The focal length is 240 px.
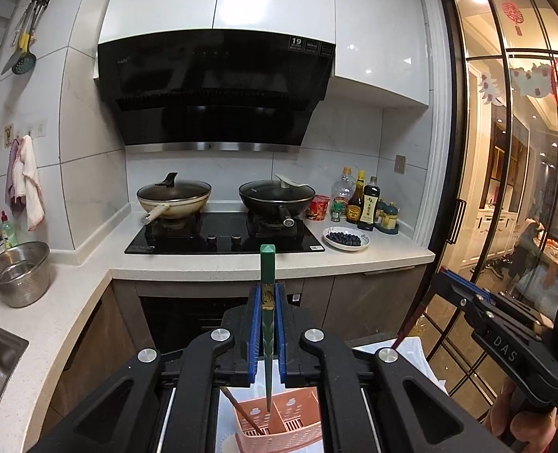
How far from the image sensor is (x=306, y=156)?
1.25 m

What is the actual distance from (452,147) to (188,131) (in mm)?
1195

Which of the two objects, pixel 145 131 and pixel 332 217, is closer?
pixel 145 131

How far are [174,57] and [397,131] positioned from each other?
114.7 cm

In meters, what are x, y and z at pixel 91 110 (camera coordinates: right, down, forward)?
(-0.701, -0.444, 0.618)

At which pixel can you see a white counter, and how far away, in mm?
(344, 260), 852 mm

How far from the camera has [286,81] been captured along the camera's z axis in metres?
0.76

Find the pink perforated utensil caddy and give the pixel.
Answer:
(290, 438)

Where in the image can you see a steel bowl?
[19, 273]

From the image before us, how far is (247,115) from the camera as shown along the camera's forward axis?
978 millimetres

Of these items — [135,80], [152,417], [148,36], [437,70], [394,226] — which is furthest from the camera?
[394,226]

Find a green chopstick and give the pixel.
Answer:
(267, 284)

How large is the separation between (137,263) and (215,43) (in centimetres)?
79.7

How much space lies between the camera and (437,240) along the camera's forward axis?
0.95 metres

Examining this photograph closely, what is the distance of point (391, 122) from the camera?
3.885ft

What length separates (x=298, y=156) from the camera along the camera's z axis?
1.24 m

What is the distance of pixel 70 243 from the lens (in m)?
0.58

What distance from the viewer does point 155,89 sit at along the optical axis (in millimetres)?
685

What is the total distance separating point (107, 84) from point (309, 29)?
0.79 meters

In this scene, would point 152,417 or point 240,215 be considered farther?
point 240,215

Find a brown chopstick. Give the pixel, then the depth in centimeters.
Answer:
(239,409), 25.1 centimeters

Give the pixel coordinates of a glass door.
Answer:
(500, 206)

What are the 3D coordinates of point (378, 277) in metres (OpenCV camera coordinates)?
(0.404, 0.208, 0.899)
